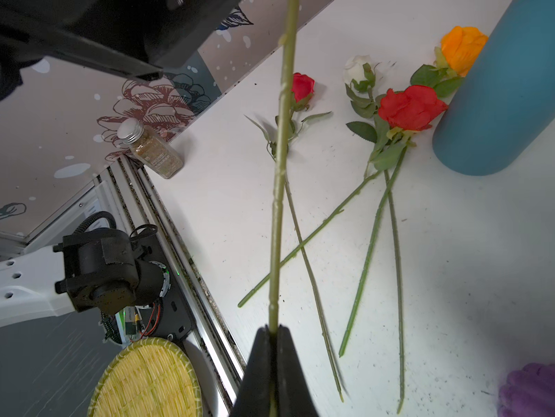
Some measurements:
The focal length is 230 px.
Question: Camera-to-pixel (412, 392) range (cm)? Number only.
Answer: 26.7

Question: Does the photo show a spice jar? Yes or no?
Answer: Yes

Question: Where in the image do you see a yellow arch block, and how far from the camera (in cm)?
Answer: Not in the image

